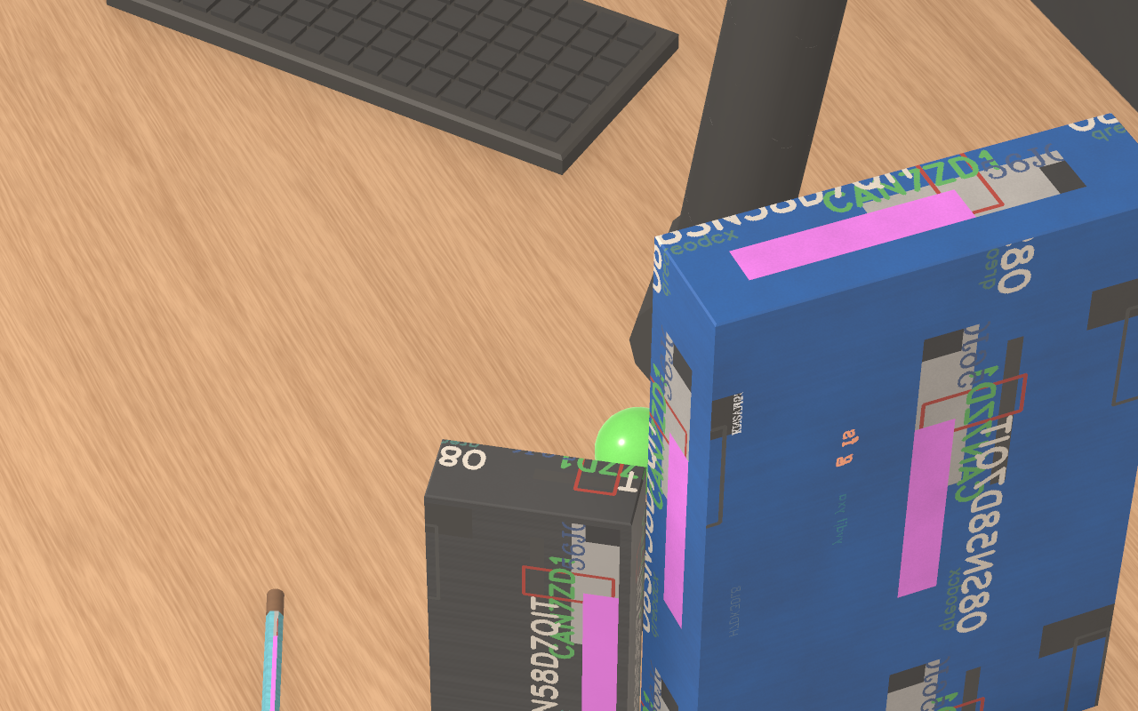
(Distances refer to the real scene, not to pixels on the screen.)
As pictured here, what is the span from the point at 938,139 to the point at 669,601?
0.504 m

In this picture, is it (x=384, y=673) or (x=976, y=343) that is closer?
(x=976, y=343)

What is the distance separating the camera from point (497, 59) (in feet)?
6.144

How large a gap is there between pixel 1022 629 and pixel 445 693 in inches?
10.02

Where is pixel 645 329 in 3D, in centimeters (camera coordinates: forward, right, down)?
(144.9, 3.3, -1.1)

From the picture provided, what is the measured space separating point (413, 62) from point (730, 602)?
0.568 m

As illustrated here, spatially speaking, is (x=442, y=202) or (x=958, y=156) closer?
(x=958, y=156)

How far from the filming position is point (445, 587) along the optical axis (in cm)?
142.7

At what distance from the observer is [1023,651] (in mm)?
1496

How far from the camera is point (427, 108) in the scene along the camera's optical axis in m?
1.847

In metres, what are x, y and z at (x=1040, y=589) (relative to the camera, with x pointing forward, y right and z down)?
(1.472, 0.205, 0.102)

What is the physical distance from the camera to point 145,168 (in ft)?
5.996

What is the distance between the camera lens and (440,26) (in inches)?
74.59

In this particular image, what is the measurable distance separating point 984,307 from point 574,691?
0.851 feet

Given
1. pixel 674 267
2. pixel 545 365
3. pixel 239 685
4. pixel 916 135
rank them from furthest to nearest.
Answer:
pixel 916 135
pixel 545 365
pixel 239 685
pixel 674 267

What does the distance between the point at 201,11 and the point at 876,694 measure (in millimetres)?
650

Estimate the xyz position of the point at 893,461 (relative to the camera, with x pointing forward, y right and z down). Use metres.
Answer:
(1.376, 0.132, 0.043)

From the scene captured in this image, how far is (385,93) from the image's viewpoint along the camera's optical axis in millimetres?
1857

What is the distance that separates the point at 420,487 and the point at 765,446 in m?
0.346

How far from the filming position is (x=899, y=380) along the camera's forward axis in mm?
1345

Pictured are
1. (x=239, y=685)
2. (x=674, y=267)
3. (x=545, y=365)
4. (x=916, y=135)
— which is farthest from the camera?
(x=916, y=135)

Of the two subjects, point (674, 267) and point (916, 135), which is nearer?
point (674, 267)

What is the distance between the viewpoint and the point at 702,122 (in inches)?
54.98
